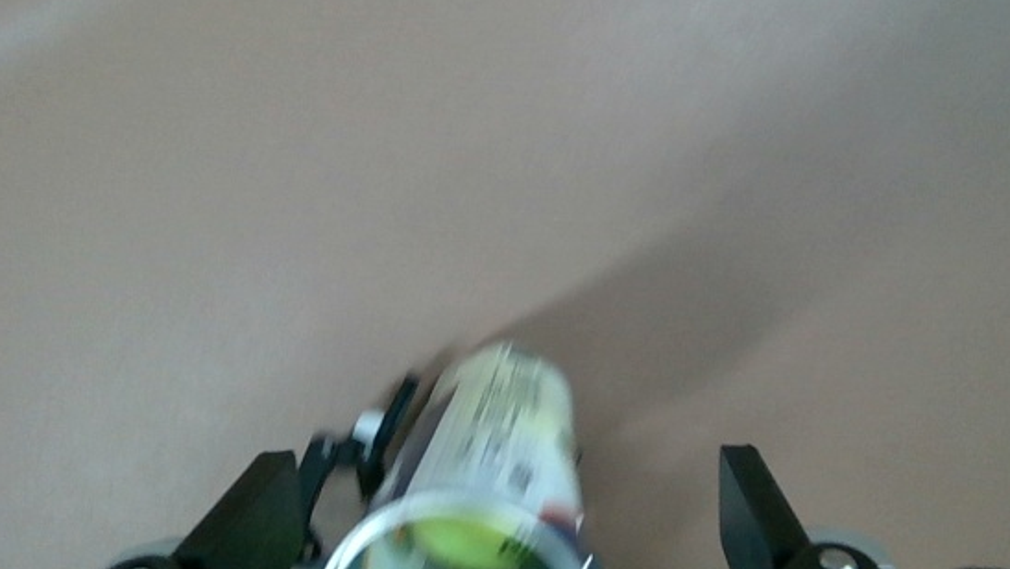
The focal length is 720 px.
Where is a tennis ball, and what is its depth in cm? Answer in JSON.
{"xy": [469, 547], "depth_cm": 25.2}
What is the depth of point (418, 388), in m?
0.390
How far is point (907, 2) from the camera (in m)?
0.390
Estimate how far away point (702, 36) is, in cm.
38.9
